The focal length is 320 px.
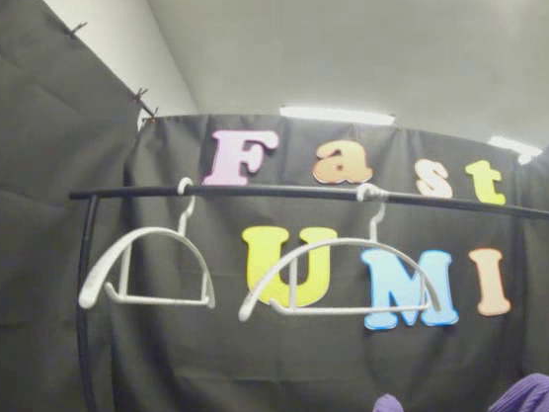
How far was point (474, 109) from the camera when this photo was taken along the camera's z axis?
7.848ft

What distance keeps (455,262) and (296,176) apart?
711 millimetres

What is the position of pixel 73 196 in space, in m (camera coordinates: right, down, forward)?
(-0.348, -0.036, 0.470)

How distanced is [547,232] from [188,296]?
4.575 feet

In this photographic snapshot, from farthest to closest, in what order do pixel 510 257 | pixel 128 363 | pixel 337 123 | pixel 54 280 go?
1. pixel 337 123
2. pixel 510 257
3. pixel 128 363
4. pixel 54 280

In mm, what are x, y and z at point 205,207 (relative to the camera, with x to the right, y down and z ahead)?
(-254, 3, 1153)

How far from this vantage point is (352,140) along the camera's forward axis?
1301 mm

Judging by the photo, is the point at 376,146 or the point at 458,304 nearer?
the point at 458,304

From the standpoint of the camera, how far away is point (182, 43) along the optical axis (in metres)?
2.020

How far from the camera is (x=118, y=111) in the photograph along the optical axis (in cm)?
114.6

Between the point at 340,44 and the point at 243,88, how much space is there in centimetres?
98.4

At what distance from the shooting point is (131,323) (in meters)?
0.923

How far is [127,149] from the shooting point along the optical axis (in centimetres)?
120.2

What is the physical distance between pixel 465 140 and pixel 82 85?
163.7 cm

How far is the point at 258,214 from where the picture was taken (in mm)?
1140

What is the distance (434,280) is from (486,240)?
0.337 metres

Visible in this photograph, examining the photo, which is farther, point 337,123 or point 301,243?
point 337,123

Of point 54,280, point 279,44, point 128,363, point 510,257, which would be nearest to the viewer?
point 54,280

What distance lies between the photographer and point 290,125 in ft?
4.369

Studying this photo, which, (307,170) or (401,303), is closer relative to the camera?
(401,303)

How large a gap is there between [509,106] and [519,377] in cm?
259.9

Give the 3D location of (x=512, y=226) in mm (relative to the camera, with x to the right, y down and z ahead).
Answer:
(1016, 54, 1079)

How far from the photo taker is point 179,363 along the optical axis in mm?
861
